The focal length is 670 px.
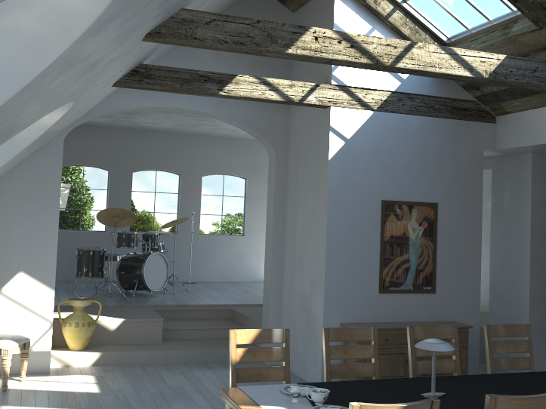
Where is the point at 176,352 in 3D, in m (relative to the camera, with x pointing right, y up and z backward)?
(-1.19, -1.82, -8.32)

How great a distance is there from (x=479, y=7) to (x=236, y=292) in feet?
21.8

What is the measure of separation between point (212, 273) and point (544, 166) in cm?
717

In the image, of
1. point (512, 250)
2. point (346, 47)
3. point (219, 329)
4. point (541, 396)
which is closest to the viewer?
point (541, 396)

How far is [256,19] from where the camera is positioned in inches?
197

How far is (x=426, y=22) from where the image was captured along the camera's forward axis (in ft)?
25.0

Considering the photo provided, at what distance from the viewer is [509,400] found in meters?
3.34

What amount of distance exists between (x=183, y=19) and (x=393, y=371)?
4.40m

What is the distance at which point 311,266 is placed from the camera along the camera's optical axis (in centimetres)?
769

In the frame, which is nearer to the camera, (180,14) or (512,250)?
(180,14)

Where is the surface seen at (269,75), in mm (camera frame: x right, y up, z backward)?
(-39, 1641, -8475)

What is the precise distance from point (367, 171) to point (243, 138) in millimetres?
6536

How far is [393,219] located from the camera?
7615mm

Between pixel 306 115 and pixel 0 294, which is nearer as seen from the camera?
pixel 0 294

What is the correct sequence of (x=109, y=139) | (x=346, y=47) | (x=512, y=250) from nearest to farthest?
(x=346, y=47) < (x=512, y=250) < (x=109, y=139)

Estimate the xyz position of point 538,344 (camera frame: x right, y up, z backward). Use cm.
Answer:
(327, -172, -829)

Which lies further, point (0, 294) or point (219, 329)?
point (219, 329)

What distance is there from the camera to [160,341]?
8.71 m

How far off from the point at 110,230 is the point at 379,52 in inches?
340

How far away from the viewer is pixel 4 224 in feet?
24.3

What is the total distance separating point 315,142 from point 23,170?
3303 mm

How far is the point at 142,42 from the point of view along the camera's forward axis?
505 centimetres

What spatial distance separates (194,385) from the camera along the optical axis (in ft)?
23.8
